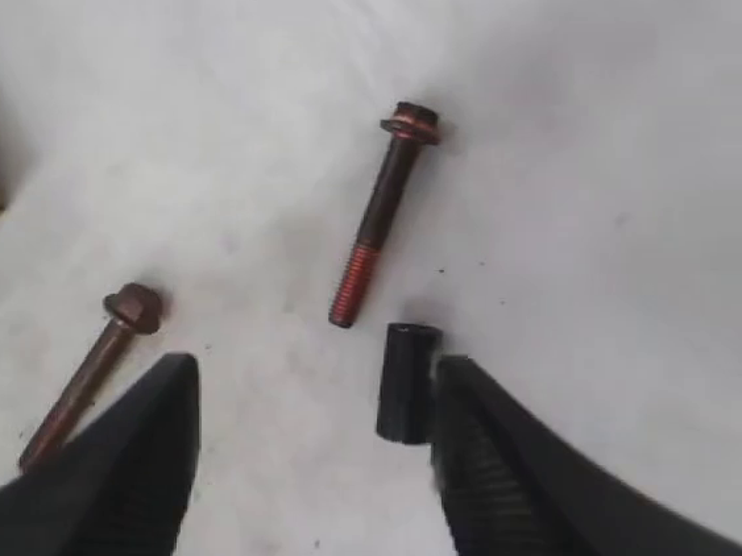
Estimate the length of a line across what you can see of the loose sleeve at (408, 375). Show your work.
True span: about 3.5 cm
Opposite edges: (401, 443), (415, 325)
Span in pixels = sqrt((415 - 401)^2 + (443 - 325)^2) = 119 px
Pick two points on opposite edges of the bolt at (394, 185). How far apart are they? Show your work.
True span: about 6.6 cm
Opposite edges: (363, 303), (416, 106)
Span in pixels = sqrt((416 - 363)^2 + (303 - 106)^2) = 204 px
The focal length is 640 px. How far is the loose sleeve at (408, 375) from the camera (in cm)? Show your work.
Distance = focal length * true span / span in pixels = 640 * 3.5 / 119 = 18.8 cm
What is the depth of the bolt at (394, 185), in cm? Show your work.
Distance = focal length * true span / span in pixels = 640 * 6.6 / 204 = 20.7 cm
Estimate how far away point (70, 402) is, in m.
0.22
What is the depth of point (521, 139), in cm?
20.8
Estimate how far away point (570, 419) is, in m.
0.20
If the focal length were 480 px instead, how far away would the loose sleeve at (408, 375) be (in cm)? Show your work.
Distance = focal length * true span / span in pixels = 480 * 3.5 / 119 = 14.1 cm
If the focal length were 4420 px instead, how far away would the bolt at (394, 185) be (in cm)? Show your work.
Distance = focal length * true span / span in pixels = 4420 * 6.6 / 204 = 143.0 cm
